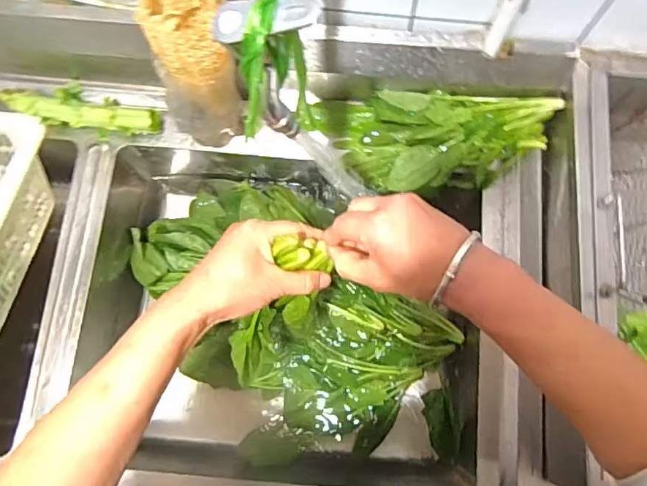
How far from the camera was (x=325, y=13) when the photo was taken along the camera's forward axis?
23.11 inches

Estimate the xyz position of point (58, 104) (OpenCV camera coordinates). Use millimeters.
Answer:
(-346, -182, 673)

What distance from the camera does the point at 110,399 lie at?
0.338m

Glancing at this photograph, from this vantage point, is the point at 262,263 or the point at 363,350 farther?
the point at 363,350

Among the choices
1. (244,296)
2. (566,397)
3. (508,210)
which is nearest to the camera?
(566,397)

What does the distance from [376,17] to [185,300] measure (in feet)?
1.331

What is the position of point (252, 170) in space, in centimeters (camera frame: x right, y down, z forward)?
(-10.6, -11.0, 76.0)

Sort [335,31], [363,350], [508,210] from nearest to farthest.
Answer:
[335,31], [508,210], [363,350]

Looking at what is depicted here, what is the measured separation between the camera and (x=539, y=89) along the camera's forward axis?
2.009ft

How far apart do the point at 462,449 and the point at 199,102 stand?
55.7cm

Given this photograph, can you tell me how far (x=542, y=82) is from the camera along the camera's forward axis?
0.605 m

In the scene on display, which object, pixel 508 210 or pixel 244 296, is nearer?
pixel 244 296

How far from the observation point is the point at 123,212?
0.740 m

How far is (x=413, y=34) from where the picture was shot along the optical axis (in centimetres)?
58.1

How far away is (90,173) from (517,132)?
1.858 feet

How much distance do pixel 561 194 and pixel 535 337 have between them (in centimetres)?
33.2

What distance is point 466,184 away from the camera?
0.645 metres

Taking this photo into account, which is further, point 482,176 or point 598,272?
point 482,176

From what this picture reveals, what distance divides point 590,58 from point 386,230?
0.428m

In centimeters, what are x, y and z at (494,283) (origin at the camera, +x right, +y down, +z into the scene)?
(11.8, 2.8, 33.3)

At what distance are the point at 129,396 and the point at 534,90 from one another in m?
0.565

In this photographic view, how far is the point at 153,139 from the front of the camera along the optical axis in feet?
2.277

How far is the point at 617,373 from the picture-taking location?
0.300 metres
